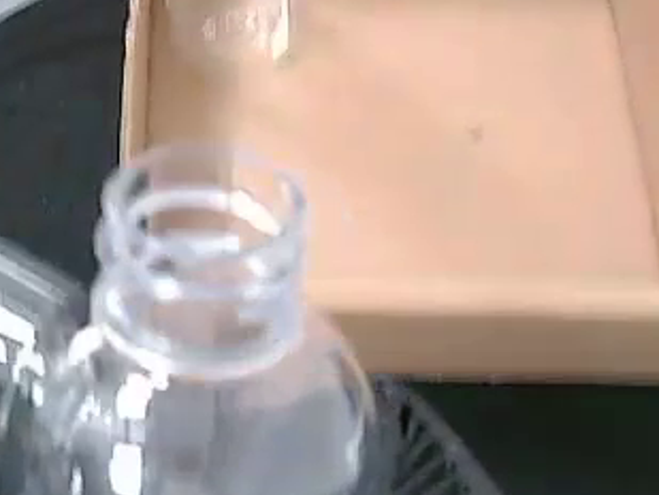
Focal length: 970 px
- The spot at pixel x=355, y=304 and the spot at pixel x=643, y=248: which of them is farther from the lens? Use a full sentence.
- Checking the spot at pixel x=355, y=304 against the spot at pixel x=643, y=248, the farther from the camera turns out to be the spot at pixel x=643, y=248.
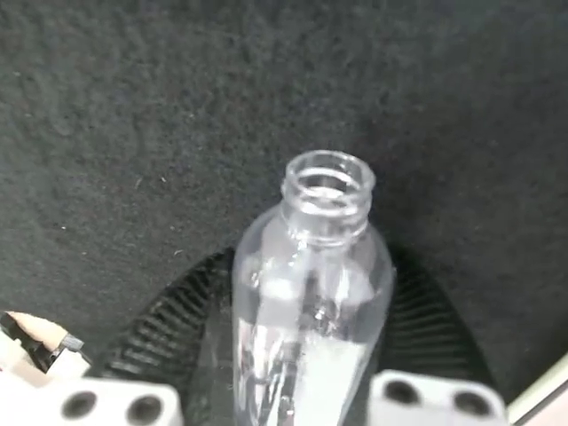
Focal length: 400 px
- The spot at pixel x=88, y=328 and the spot at pixel x=503, y=135: which of them is farther from the lens? Use a full sentence.
- Checking the spot at pixel x=88, y=328 against the spot at pixel x=503, y=135, the farther from the camera turns out to be the spot at pixel x=88, y=328.
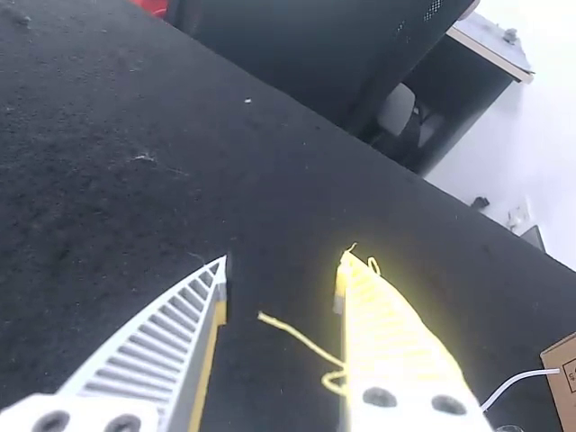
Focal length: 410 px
- The spot at pixel x=328, y=193 and the spot at pixel x=509, y=211: which of them is farther from the lens? Use a full sentence.
- Checking the spot at pixel x=328, y=193 against the spot at pixel x=509, y=211, the farther from the camera turns out to be the spot at pixel x=509, y=211.
